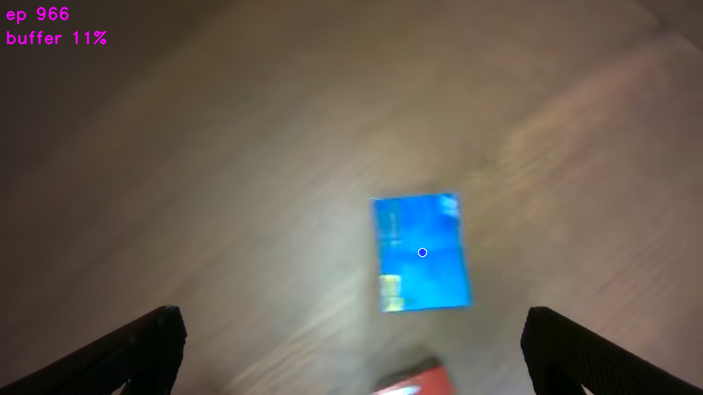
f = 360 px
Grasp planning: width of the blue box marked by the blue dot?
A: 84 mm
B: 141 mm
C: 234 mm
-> A
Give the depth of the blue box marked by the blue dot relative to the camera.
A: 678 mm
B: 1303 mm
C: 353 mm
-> C
